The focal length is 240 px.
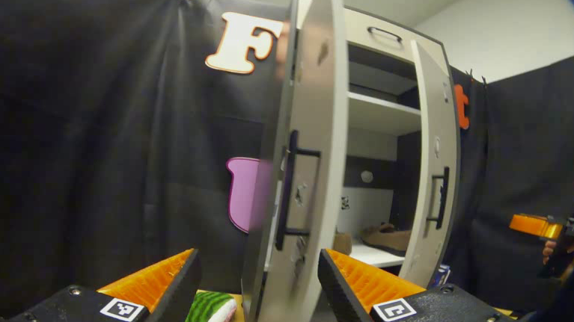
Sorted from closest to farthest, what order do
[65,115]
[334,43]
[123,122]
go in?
[334,43] < [65,115] < [123,122]

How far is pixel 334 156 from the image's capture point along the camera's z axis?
22.8 cm

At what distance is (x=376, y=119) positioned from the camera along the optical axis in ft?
2.285

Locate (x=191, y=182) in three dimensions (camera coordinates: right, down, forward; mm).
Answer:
(-311, 85, 742)

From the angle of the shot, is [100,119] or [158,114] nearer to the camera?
[100,119]

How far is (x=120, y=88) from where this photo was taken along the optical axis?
481mm

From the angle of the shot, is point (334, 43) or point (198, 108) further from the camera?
point (198, 108)

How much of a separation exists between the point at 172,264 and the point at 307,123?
0.844ft

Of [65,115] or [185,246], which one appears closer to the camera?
[65,115]

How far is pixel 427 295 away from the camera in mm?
75

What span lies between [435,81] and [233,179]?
0.695 m

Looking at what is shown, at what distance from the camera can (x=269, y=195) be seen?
429 millimetres

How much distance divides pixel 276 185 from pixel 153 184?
453 millimetres

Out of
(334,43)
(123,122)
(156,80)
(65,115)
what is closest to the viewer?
(334,43)

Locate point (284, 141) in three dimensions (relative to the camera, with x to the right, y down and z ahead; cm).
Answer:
(-0.5, -4.1, 44.0)

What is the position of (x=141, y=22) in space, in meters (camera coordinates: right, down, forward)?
(-0.411, -0.453, 0.481)

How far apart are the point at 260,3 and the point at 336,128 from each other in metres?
0.986

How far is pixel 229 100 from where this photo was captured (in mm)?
774

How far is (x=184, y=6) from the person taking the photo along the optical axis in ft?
2.474

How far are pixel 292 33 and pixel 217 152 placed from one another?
1.609ft

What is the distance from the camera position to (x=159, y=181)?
0.676m

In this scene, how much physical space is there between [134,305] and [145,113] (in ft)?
2.286

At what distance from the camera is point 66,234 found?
344 mm
